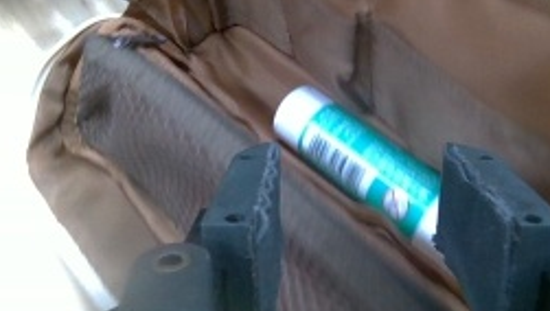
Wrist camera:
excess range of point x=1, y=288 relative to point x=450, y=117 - 46 millimetres
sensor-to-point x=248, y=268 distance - 75 millimetres
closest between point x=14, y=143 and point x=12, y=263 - Point x=12, y=263
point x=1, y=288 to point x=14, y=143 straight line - 74 millimetres
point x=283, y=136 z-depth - 198 millimetres
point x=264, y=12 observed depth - 208 millimetres
